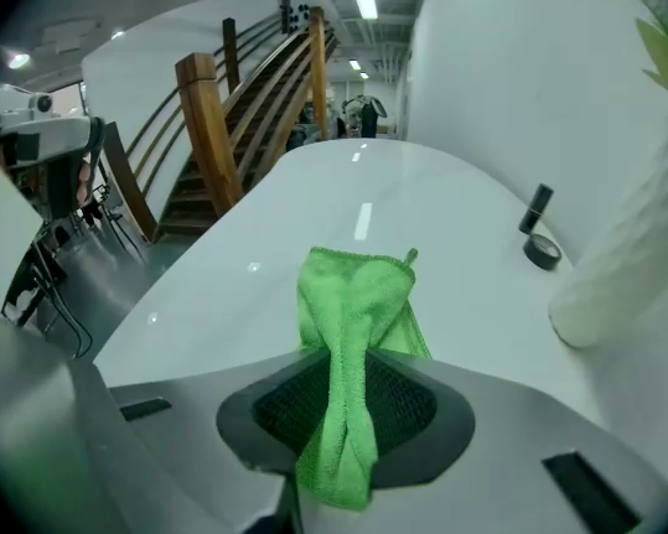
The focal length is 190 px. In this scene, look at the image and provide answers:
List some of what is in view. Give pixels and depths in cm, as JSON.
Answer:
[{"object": "white table", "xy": [327, 212], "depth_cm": 25.4}, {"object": "green cloth", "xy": [357, 299], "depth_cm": 11.4}]

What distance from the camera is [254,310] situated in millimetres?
157

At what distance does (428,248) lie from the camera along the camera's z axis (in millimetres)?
185

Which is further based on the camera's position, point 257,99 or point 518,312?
point 257,99

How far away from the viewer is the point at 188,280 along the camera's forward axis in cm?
19.0

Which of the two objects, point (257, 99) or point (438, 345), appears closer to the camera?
point (438, 345)

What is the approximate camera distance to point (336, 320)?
0.367ft

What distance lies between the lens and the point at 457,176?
33.4 cm

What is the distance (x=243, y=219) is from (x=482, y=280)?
0.318 meters

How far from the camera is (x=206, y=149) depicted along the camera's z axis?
82.7cm

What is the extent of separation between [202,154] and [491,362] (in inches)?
53.16

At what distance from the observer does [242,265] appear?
0.198 metres

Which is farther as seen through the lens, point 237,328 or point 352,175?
point 352,175

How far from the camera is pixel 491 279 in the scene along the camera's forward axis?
0.145 meters

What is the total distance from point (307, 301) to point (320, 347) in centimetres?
3.1

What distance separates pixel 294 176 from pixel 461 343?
1.344 ft

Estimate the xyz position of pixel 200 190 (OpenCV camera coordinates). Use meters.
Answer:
(-1.469, -0.810, 1.714)

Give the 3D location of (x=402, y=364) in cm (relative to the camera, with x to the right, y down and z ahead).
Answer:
(3.3, 4.8, 8.2)
